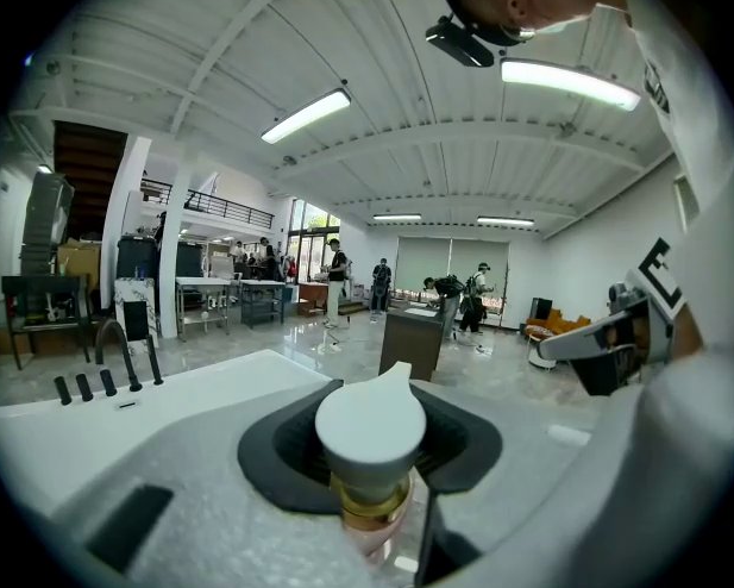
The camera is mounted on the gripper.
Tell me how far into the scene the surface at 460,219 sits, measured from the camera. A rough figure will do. It's about 441 centimeters away.
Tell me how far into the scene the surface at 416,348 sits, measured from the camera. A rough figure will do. It's about 143 centimeters away.
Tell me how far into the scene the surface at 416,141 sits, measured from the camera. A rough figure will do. It's about 168 centimeters away.
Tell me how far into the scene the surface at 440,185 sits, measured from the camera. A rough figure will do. It's about 293 centimeters away.
